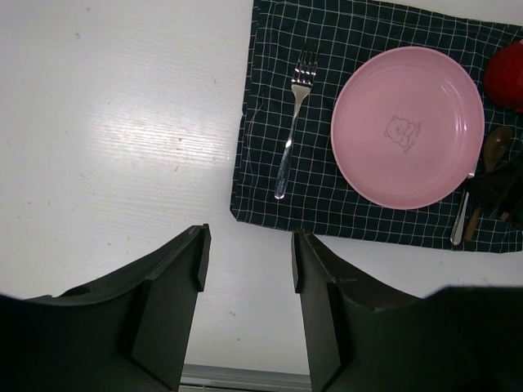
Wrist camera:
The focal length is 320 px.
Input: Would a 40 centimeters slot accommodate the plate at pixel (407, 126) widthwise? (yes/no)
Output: yes
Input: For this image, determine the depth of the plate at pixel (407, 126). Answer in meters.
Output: about 0.419 meters
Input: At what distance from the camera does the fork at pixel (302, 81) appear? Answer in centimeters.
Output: about 39.7 centimeters
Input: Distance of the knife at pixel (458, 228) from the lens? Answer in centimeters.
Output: about 43.9 centimeters
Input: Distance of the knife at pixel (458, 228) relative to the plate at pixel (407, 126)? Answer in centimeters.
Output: about 15.9 centimeters
